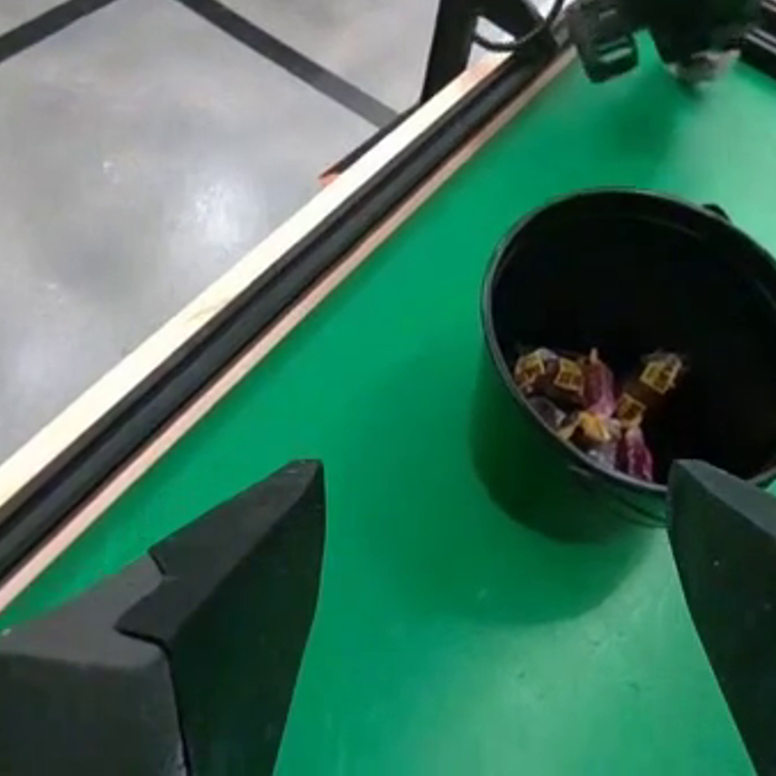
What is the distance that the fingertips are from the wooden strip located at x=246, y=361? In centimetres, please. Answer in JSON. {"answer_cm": 30.2}
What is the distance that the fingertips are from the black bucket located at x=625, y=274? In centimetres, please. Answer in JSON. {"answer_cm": 27.9}
